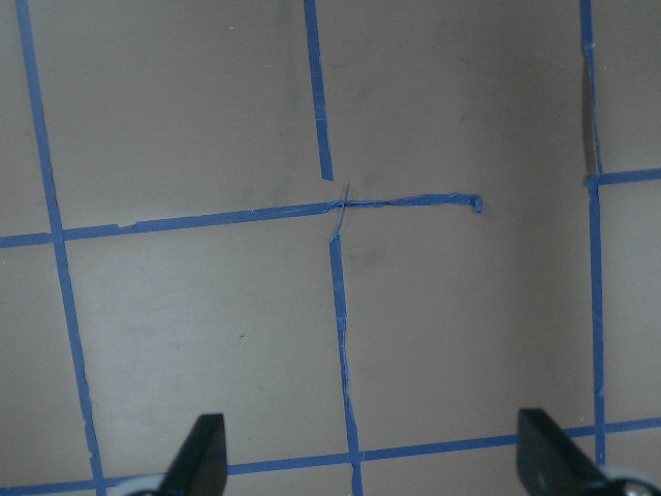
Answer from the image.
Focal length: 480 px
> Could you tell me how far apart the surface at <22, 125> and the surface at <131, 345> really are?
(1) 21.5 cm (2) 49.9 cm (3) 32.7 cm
1
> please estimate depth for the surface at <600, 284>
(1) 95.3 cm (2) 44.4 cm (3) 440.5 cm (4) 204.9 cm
2
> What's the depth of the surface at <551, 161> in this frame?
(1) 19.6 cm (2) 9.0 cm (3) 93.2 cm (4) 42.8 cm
4
